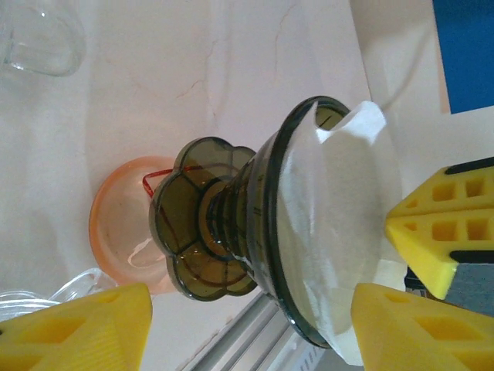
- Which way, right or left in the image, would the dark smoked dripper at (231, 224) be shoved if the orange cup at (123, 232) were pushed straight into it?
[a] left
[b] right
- [b]
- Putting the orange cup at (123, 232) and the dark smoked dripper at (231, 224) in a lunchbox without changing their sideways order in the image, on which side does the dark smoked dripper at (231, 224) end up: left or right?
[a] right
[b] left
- [a]
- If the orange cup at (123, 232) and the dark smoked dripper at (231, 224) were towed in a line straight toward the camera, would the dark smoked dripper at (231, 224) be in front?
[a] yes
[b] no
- [a]
